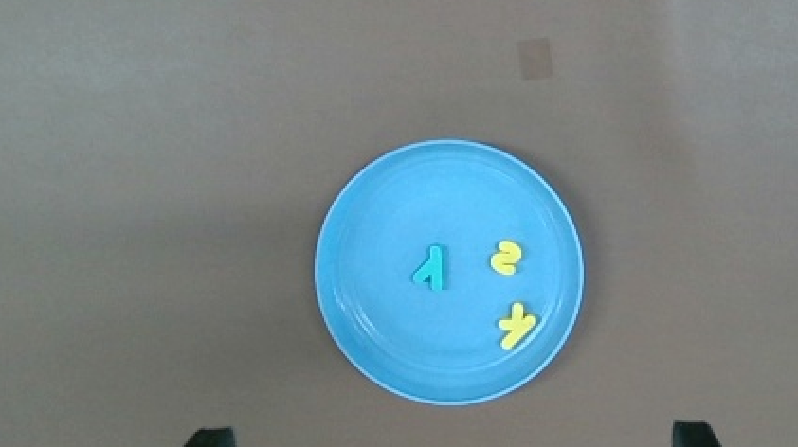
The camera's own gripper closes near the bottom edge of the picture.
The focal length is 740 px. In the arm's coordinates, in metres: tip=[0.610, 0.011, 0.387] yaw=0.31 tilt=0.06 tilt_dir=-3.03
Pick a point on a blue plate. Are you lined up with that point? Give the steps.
Blue plate: at (416, 300)
Where the gripper would land: (520, 204)
Offset right in the picture ~ -0.082 m
Offset up in the picture ~ -0.071 m
Picture right, in the arm's axes = (cos(yaw), sin(yaw)) = (cos(0.31), sin(0.31)) = (0.952, 0.305)
Picture up, in the arm's axes = (-sin(yaw), cos(yaw)) = (-0.305, 0.952)
Move = offset right * picture right + offset up * picture up = -0.082 * (0.952, 0.305) + (-0.071) * (-0.305, 0.952) = (-0.056, -0.093) m
New position = tip + move = (0.610, 0.011) + (-0.056, -0.093) = (0.554, -0.082) m
Length of the move = sqrt((-0.056)**2 + (-0.093)**2) = 0.109 m
Lined up (within 0.02 m)? 0.109 >= 0.02, so no
